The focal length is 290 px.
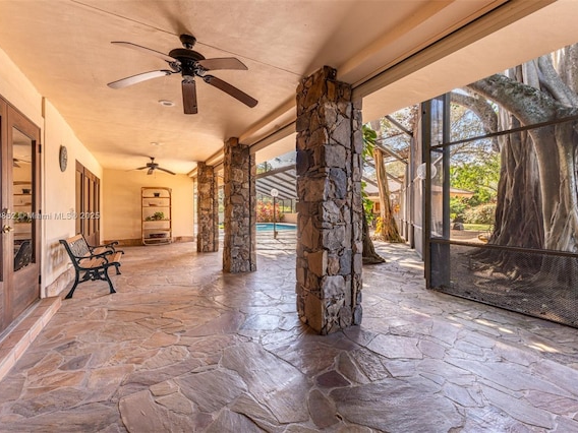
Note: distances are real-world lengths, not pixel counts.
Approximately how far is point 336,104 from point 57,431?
117 inches

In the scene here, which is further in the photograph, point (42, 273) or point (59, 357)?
point (42, 273)

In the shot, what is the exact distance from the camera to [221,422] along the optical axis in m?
1.63

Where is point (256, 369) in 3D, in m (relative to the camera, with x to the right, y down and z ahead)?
(-0.23, 1.13, 2.15)

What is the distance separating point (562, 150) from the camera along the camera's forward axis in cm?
327

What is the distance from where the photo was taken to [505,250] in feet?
10.9

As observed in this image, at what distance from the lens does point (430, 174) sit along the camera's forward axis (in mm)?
4146

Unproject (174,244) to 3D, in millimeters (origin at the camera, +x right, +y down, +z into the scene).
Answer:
(-3694, 909, 9469)

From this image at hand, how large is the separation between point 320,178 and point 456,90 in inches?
135

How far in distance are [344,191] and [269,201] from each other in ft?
57.7

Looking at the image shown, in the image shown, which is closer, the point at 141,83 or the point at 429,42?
the point at 429,42

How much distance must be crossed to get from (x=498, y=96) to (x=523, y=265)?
7.12 feet

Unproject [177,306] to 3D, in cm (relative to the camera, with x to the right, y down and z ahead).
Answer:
(-133, 108, 350)

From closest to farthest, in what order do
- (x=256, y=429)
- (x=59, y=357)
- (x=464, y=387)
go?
(x=256, y=429) < (x=464, y=387) < (x=59, y=357)

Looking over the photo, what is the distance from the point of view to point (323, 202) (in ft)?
8.72

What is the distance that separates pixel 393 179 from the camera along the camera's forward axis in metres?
12.1

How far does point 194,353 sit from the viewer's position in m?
2.39

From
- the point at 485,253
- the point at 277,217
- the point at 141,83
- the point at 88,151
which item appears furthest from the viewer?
the point at 277,217

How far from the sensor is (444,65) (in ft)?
7.44

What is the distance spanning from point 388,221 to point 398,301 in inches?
248

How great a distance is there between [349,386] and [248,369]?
74cm

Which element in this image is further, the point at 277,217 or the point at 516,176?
the point at 277,217

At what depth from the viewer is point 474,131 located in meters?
4.20
